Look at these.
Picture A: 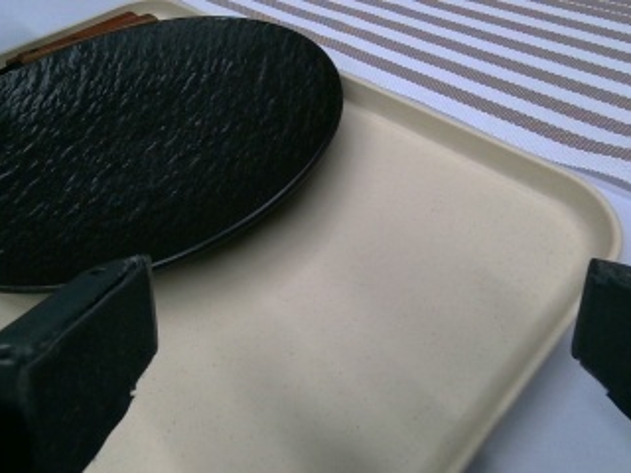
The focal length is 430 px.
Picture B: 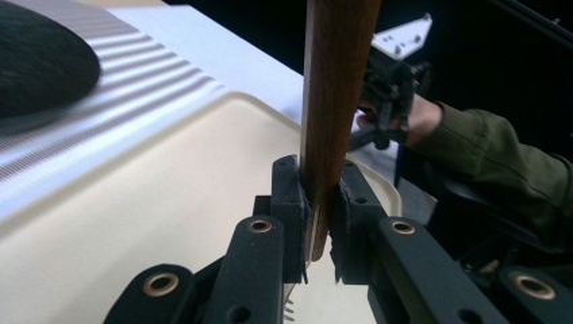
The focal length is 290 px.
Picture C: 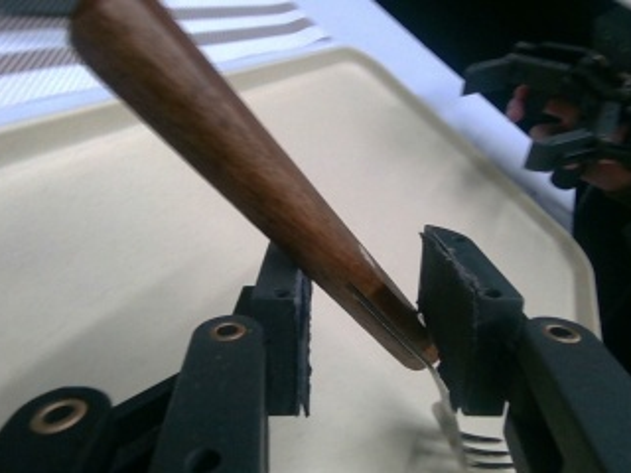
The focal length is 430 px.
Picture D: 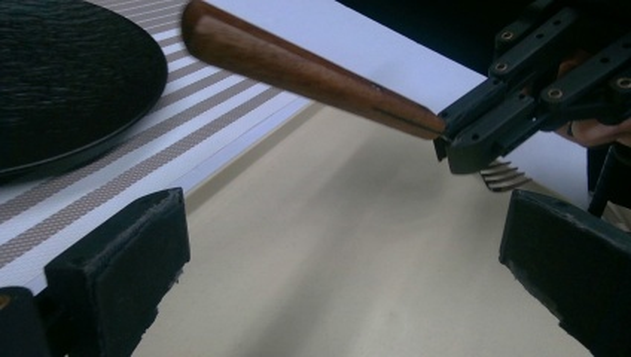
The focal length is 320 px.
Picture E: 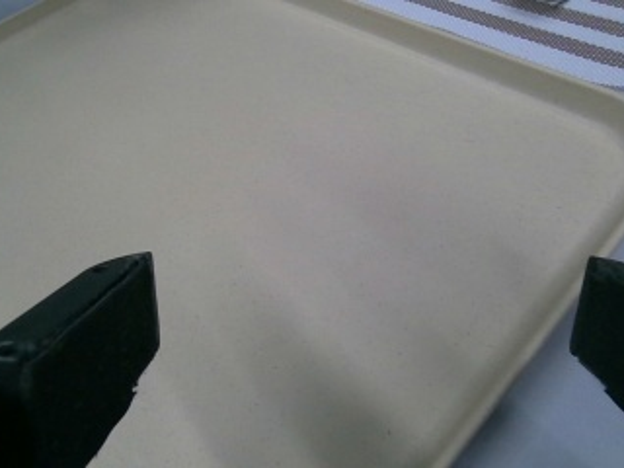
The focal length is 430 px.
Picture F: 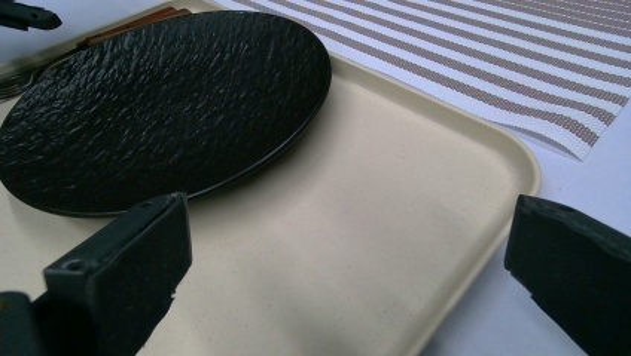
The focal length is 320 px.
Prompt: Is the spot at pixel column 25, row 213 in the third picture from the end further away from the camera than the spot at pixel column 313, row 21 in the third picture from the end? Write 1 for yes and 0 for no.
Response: 0

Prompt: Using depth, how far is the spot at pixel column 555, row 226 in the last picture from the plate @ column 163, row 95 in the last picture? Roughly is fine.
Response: 23 cm.

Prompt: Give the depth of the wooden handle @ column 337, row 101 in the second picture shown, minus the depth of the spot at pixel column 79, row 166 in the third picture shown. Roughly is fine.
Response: -9 cm.

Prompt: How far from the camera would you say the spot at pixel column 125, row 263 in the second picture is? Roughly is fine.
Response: 19 cm.

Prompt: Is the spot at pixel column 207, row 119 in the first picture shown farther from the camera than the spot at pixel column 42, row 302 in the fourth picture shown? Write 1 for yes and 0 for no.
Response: 1

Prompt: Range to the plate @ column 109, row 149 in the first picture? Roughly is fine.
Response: 22 cm.

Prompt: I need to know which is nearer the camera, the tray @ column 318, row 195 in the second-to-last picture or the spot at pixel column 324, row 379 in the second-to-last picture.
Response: The spot at pixel column 324, row 379 in the second-to-last picture.

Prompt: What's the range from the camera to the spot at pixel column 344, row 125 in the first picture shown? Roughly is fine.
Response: 23 cm.

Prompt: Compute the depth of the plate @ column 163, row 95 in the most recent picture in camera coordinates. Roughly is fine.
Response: 23 cm.

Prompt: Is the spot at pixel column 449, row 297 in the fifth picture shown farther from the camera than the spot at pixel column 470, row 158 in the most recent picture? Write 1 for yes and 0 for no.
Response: 0

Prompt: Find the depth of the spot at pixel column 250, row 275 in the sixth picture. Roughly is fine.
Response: 15 cm.

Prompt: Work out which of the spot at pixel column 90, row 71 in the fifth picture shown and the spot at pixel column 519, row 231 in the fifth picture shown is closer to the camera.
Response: The spot at pixel column 519, row 231 in the fifth picture shown.

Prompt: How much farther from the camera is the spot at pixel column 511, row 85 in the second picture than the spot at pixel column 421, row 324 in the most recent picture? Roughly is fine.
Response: 93 cm.

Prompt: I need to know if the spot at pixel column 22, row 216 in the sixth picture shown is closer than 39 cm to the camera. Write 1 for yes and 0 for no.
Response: 1

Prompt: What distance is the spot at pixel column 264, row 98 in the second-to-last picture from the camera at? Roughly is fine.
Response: 21 cm.

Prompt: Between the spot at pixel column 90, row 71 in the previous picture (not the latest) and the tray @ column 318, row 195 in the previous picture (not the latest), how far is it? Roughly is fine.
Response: 18 cm.

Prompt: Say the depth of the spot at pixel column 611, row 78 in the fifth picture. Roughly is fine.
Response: 18 cm.

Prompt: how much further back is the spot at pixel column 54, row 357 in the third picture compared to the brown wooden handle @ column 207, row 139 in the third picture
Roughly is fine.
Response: 5 cm.

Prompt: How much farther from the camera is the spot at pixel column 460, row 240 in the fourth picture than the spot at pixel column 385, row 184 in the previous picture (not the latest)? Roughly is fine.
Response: 7 cm.

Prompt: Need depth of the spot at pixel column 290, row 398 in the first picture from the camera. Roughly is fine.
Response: 14 cm.

